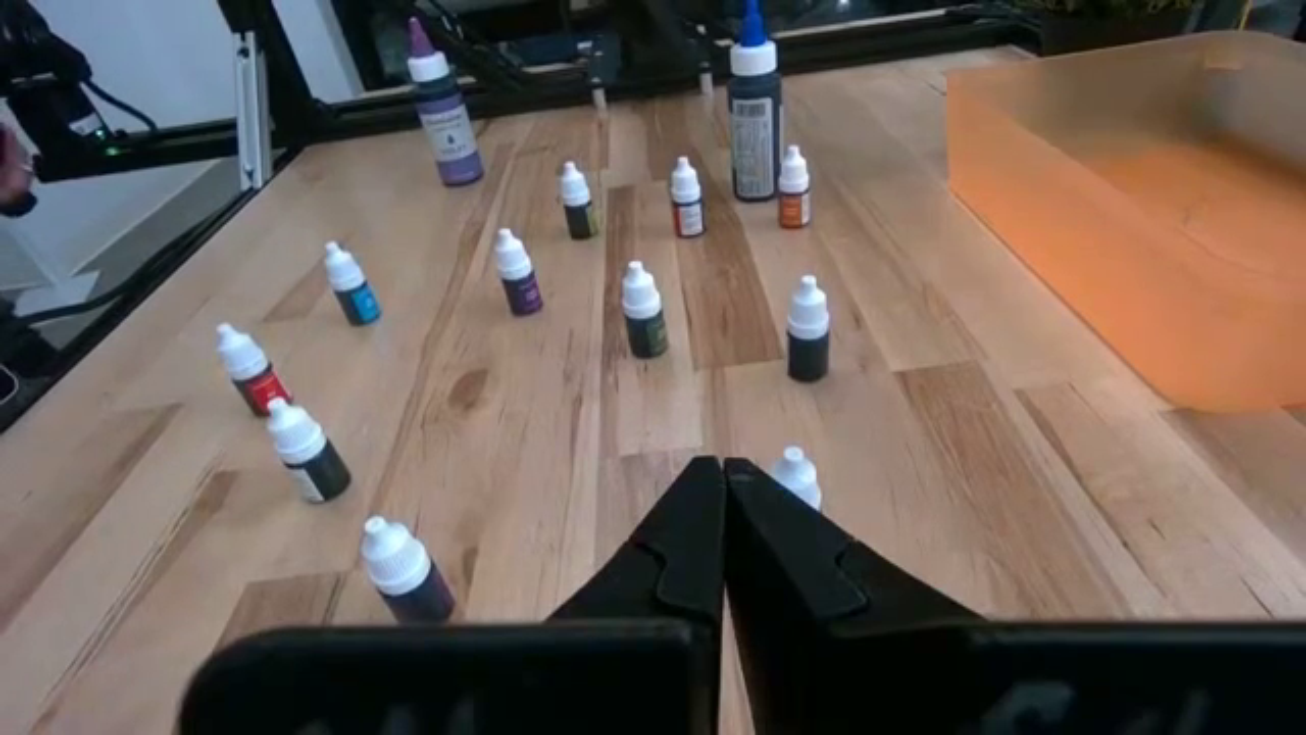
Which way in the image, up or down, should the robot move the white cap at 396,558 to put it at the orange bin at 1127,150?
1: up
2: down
1: up

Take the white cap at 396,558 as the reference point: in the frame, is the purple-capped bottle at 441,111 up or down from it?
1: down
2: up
2: up

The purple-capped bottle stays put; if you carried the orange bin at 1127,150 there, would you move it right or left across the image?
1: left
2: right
1: left

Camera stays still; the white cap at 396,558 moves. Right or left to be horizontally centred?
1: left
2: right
2: right

